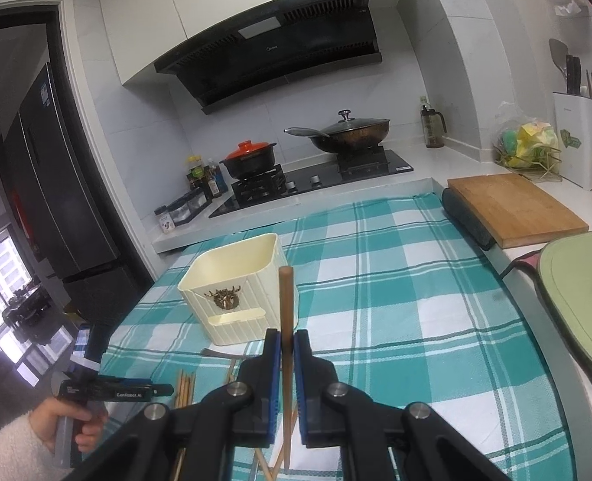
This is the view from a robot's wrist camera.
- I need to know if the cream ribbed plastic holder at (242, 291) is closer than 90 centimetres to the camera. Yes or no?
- yes
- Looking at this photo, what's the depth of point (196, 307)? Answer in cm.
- 37.4 centimetres
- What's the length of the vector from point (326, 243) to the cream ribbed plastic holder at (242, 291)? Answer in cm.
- 30.8 centimetres
